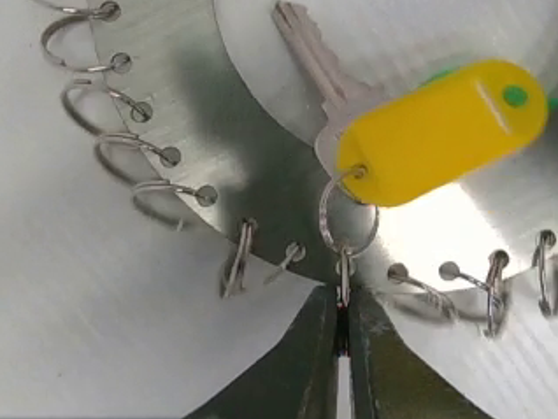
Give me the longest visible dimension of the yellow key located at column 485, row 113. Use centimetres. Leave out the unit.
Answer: 4.6
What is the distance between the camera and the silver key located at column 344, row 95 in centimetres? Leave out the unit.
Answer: 15.5
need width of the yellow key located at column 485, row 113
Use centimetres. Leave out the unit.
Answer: 2.1
